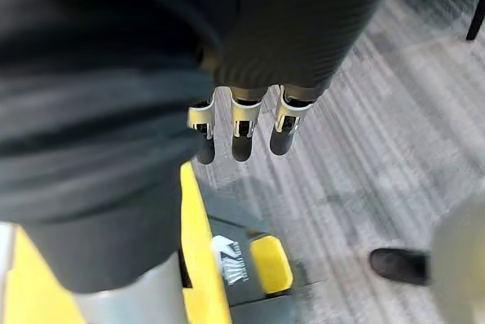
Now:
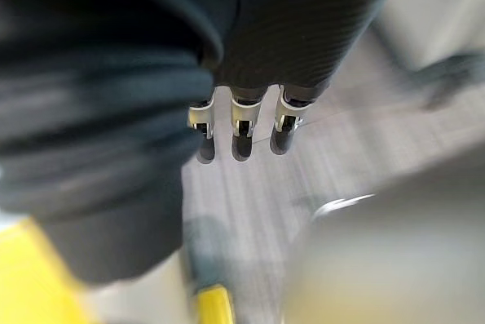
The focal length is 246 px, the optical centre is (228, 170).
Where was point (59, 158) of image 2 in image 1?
on the gripper
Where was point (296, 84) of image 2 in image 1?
on the gripper
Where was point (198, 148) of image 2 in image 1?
on the gripper
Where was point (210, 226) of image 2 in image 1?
[266, 177]
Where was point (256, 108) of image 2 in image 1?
on the gripper
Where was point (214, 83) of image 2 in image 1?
on the gripper
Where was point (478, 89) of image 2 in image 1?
out of view
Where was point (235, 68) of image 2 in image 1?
on the gripper
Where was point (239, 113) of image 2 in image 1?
on the gripper
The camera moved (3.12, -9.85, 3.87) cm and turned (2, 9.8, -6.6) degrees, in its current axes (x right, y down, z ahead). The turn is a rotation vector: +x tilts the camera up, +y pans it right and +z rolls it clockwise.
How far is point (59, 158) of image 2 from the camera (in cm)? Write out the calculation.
Same point in image 1: it moves with the camera, so can't triangulate
Depth by eye ≈ 4.7 cm
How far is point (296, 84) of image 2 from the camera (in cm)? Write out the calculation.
Same point in image 1: it moves with the camera, so can't triangulate
Depth by eye ≈ 9.0 cm
